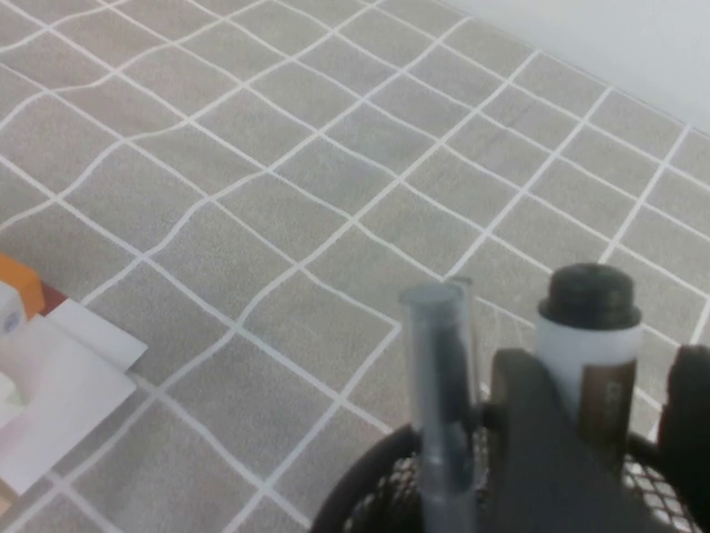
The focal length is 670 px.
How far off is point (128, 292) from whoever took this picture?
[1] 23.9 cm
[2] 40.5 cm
1
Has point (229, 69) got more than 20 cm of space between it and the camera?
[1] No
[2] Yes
2
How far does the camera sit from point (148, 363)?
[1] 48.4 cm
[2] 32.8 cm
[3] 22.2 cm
3
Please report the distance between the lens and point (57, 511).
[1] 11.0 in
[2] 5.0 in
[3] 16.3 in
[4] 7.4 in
4
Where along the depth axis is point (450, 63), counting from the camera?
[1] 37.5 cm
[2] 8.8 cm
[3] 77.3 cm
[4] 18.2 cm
1
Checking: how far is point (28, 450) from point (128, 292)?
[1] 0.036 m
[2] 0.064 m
2
